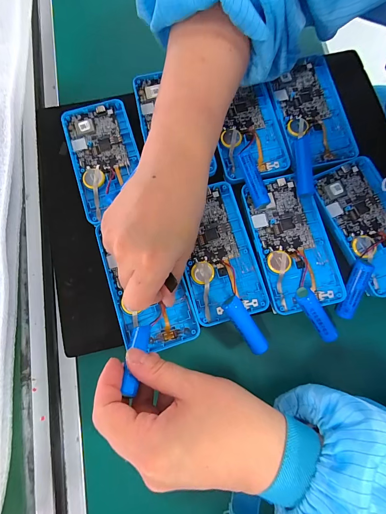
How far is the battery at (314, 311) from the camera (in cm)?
22.2
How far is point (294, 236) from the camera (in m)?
0.241
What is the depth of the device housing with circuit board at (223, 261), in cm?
24.7
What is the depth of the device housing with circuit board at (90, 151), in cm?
27.0
